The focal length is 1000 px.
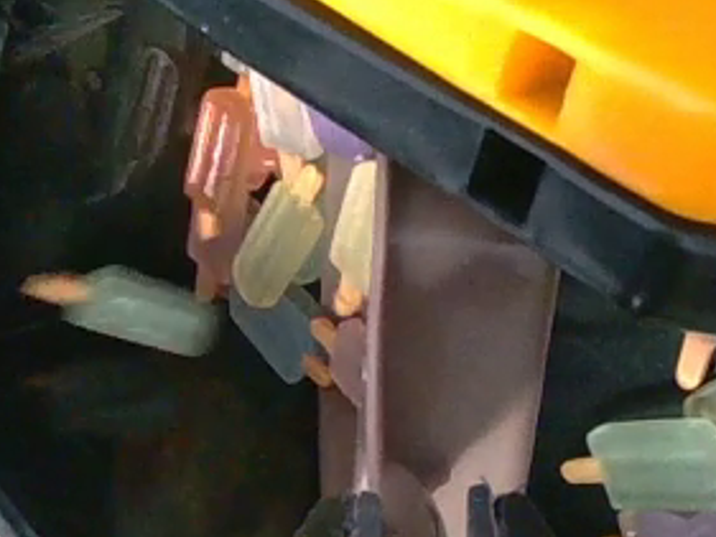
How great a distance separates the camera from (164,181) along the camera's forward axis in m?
0.211

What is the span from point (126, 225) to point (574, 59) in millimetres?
146

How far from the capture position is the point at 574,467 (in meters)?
0.169

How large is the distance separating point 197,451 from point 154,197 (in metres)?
0.054

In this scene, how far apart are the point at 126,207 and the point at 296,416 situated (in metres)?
0.056

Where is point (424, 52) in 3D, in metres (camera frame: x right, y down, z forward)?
(0.006, -0.020, 0.092)

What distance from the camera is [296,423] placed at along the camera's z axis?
0.692 ft

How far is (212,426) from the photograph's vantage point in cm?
20.7

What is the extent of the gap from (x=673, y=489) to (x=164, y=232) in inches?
4.66

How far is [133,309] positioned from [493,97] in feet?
0.441

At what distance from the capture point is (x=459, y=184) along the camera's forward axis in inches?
3.58

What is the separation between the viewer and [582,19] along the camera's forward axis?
84mm

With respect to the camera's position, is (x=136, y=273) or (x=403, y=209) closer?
(x=403, y=209)

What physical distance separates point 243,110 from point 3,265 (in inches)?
2.22

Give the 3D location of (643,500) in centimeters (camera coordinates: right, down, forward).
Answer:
(4.6, 3.7, 16.0)

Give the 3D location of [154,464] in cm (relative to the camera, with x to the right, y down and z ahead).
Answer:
(-3.9, 3.8, 19.7)

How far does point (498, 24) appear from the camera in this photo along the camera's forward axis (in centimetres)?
8.5

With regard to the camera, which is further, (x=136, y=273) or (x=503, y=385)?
(x=136, y=273)

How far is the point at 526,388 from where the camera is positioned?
120 millimetres

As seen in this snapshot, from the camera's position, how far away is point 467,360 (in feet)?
0.382
